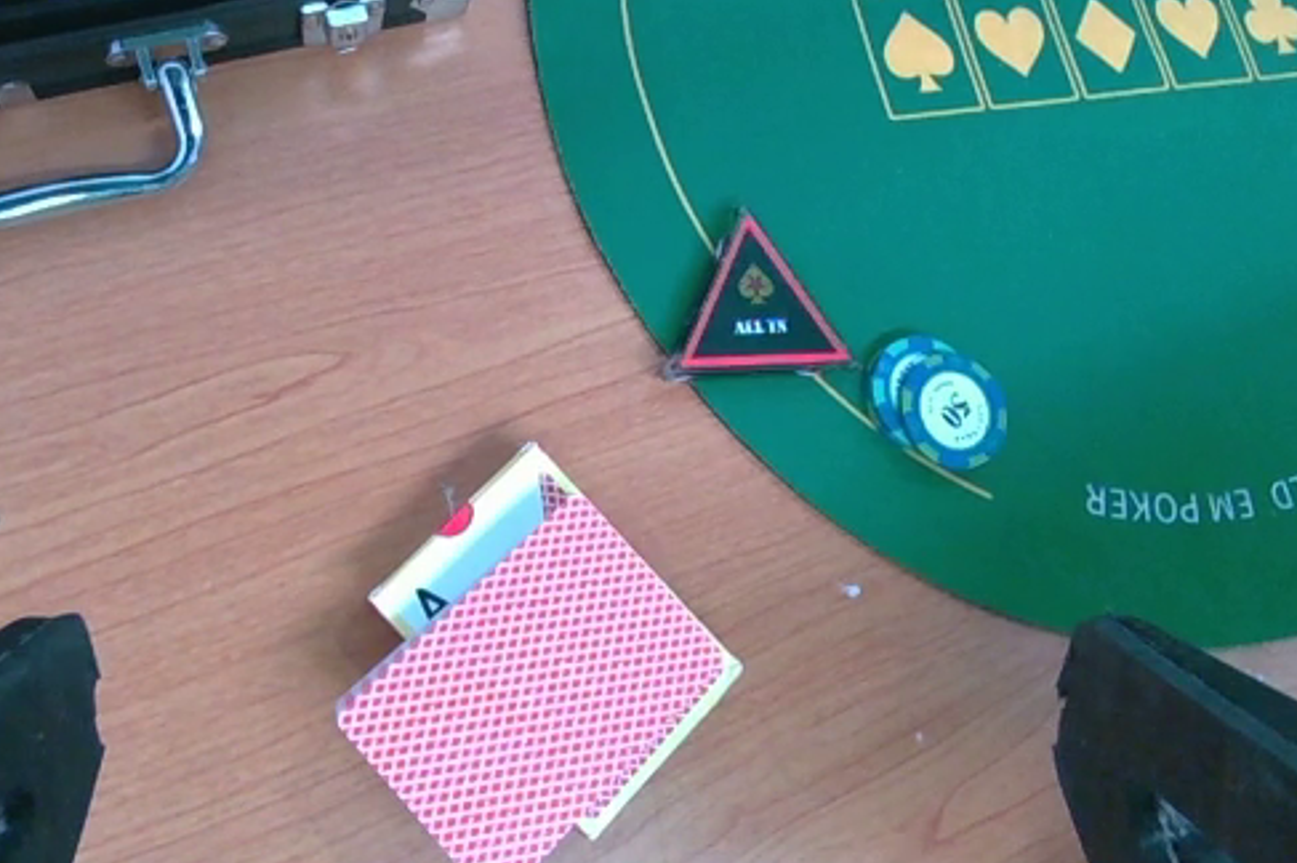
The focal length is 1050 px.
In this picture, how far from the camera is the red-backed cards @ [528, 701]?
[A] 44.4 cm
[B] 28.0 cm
B
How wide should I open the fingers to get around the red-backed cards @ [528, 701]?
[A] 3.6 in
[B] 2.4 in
A
